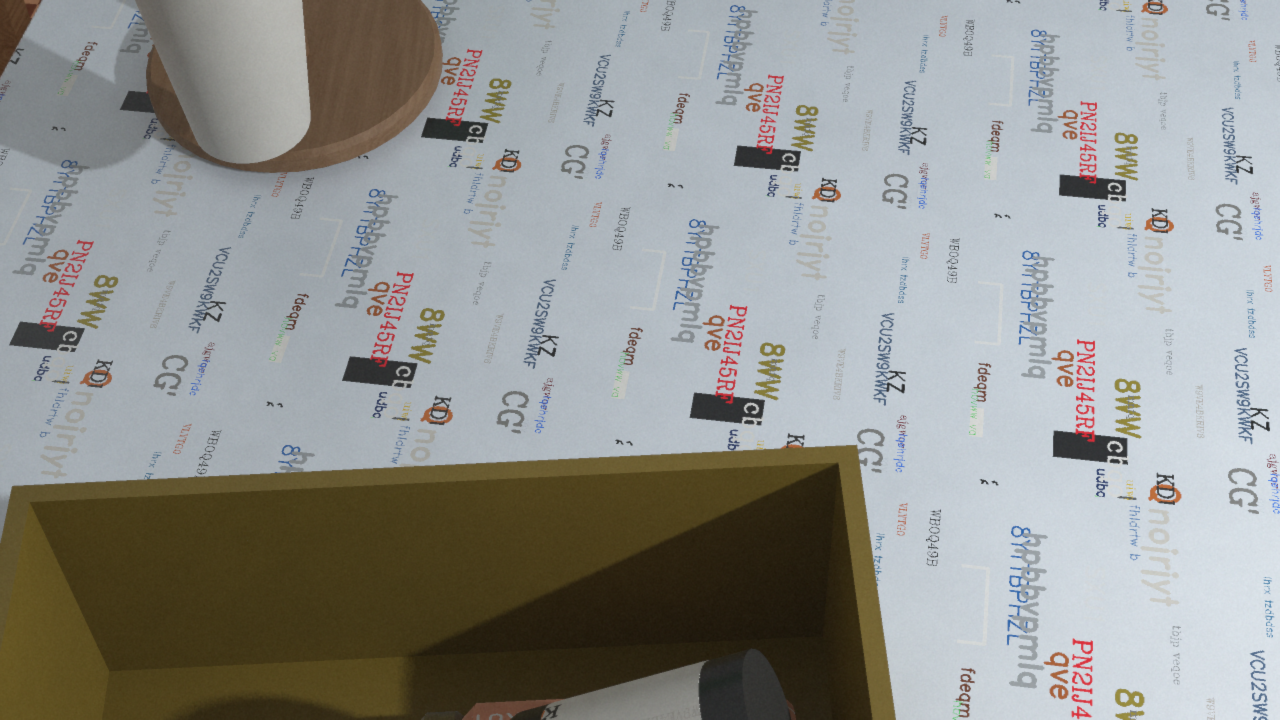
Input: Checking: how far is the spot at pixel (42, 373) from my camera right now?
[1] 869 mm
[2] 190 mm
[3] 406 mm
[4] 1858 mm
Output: 1
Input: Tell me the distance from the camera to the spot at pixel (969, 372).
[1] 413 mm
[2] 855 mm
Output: 2
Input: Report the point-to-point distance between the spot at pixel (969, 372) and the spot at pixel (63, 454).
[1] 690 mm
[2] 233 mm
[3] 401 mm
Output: 3
